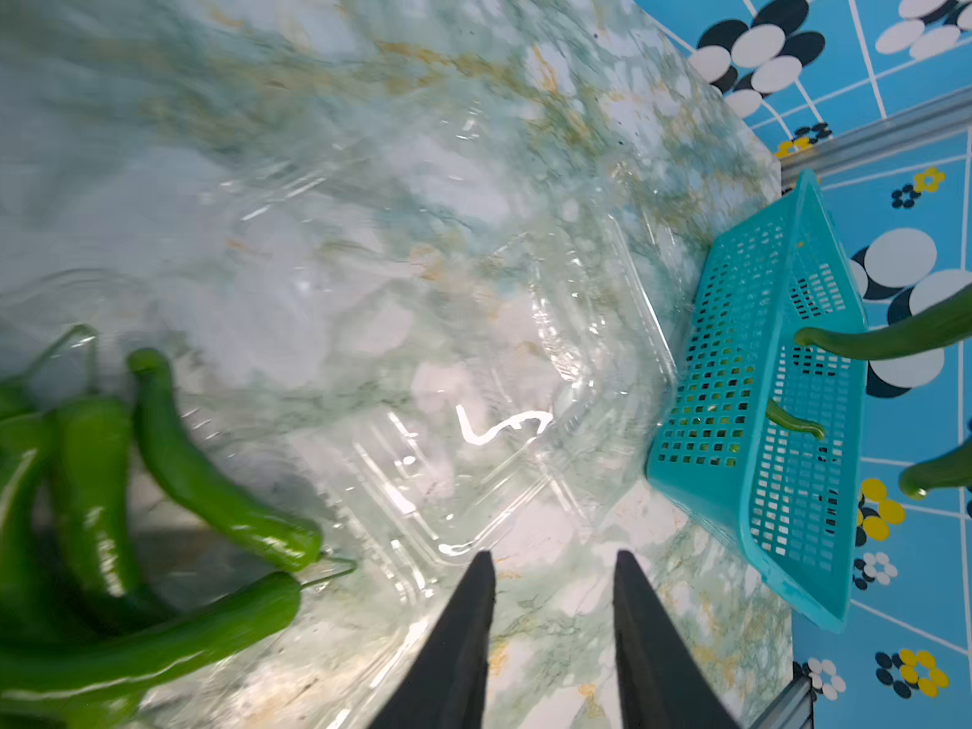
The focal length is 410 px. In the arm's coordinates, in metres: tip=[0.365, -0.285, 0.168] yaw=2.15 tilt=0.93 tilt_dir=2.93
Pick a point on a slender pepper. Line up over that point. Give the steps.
Slender pepper: pixel (91, 474)
Spot straight below the gripper: (339, 481)
Gap right in the image ≈ -0.083 m
Gap up in the image ≈ 0.015 m
Image right, in the arm's axes = (cos(yaw), sin(yaw)) = (cos(2.15), sin(2.15)) = (-0.547, 0.837)
Image up, in the arm's axes = (-sin(yaw), cos(yaw)) = (-0.837, -0.547)
Move = gap right × image right + gap up × image up = -0.083 × (-0.547, 0.837) + 0.015 × (-0.837, -0.547) = (0.033, -0.078) m
New position = tip + move = (0.365, -0.285) + (0.033, -0.078) = (0.398, -0.363) m
Length of the move = √(0.033² + (-0.078)²) = 0.085 m
Lined up before the move (within 0.02 m)? 0.085 ≥ 0.02, so no
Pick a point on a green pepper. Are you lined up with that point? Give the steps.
Green pepper: pixel (281, 537)
Spot straight below the gripper: (339, 481)
Gap right in the image ≈ -0.028 m
Gap up in the image ≈ -0.014 m
Image right, in the arm's axes = (cos(yaw), sin(yaw)) = (cos(2.15), sin(2.15)) = (-0.547, 0.837)
Image up, in the arm's axes = (-sin(yaw), cos(yaw)) = (-0.837, -0.547)
Move = gap right × image right + gap up × image up = -0.028 × (-0.547, 0.837) + (-0.014) × (-0.837, -0.547) = (0.027, -0.016) m
New position = tip + move = (0.365, -0.285) + (0.027, -0.016) = (0.392, -0.301) m
Length of the move = √(0.027² + (-0.016)²) = 0.031 m
Lined up (within 0.02 m)? 0.031 ≥ 0.02, so no
